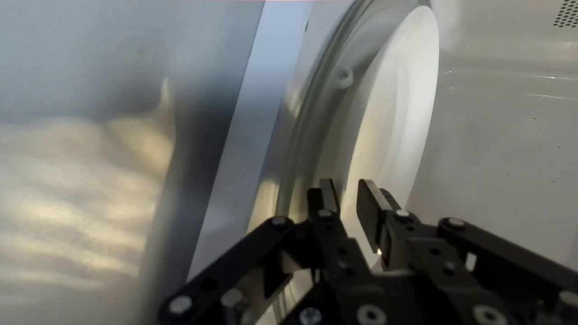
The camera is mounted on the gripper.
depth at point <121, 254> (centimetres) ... 13.8
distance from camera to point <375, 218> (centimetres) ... 13.7
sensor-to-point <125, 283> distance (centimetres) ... 14.3
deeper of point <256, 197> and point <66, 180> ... point <256, 197>
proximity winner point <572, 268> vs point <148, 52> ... point <148, 52>
